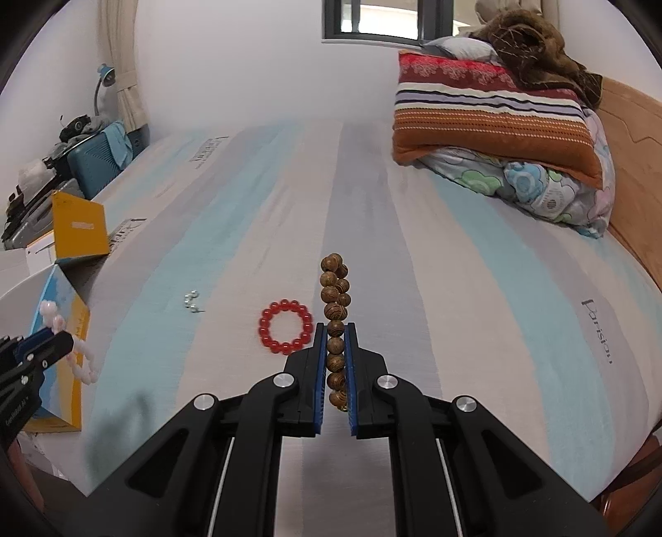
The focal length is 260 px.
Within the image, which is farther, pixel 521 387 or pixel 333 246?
pixel 333 246

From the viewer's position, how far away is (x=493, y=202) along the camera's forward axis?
600 mm

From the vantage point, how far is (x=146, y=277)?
35.5 centimetres

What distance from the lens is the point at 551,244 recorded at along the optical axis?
44.9 cm

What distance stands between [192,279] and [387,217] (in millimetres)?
379

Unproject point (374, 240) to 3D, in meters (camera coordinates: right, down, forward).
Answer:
(0.063, -0.050, 0.440)

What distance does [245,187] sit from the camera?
1.970 feet

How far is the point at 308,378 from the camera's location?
0.253 feet

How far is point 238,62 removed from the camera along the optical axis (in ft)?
2.56

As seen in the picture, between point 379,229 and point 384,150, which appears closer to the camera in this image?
point 379,229

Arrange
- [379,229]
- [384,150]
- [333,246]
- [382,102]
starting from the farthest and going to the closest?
[382,102], [384,150], [379,229], [333,246]

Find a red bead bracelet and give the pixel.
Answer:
(286, 326)

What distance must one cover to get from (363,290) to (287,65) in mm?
1046

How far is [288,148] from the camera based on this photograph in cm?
79.6

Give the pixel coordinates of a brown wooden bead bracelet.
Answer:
(335, 314)

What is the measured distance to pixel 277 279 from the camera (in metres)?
0.36

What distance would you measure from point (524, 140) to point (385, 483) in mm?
737

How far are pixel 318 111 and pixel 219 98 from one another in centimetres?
48.1

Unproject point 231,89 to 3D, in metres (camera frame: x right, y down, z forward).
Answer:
(-0.481, -0.816, 0.865)
